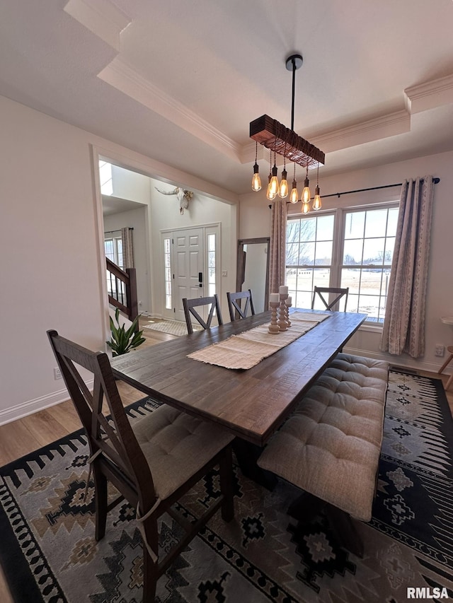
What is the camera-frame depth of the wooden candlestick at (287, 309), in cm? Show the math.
Edges: (288, 295), (288, 327)
True size across the view ~ 26.1 cm
Apparent size = 327 - 295 = 32 px
Focal length ~ 250 px
Depth = focal length * true size / apparent size = 250 * 26.1 / 32 = 203.9 cm
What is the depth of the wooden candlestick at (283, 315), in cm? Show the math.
Edges: (282, 294), (282, 331)
True size across the view ~ 30.5 cm
Apparent size = 331 - 294 = 37 px
Depth = focal length * true size / apparent size = 250 * 30.5 / 37 = 206.1 cm
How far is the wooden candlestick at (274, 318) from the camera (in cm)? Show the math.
Edges: (273, 302), (273, 334)
True size across the view ~ 25.4 cm
Apparent size = 334 - 302 = 32 px
Depth = focal length * true size / apparent size = 250 * 25.4 / 32 = 198.4 cm
